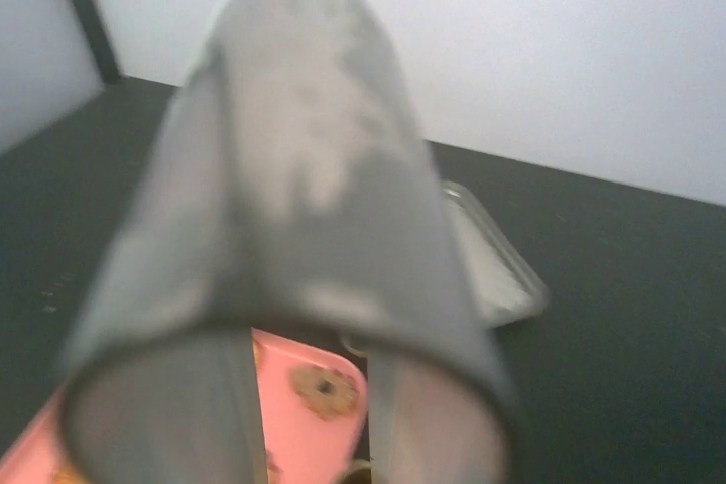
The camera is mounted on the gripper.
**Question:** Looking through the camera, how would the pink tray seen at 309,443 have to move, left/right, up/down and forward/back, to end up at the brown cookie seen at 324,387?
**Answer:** 0.4 inches to the right, 1.3 inches up, 0.8 inches forward

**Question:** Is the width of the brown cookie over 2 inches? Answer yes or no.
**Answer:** No

